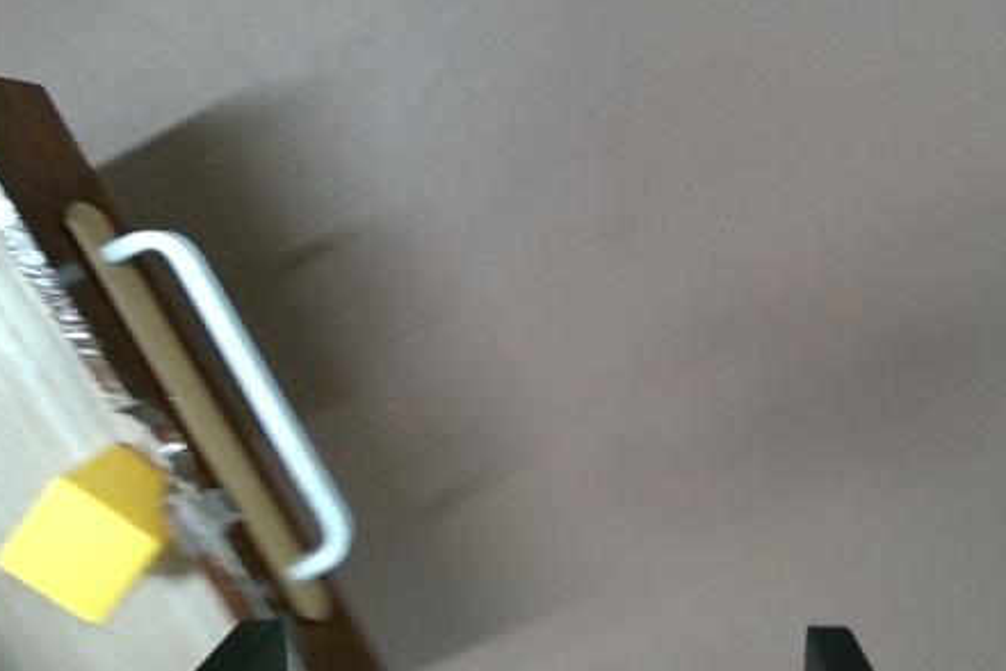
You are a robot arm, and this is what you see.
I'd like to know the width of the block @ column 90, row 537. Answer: 0.053m
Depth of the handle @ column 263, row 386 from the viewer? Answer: 0.378m
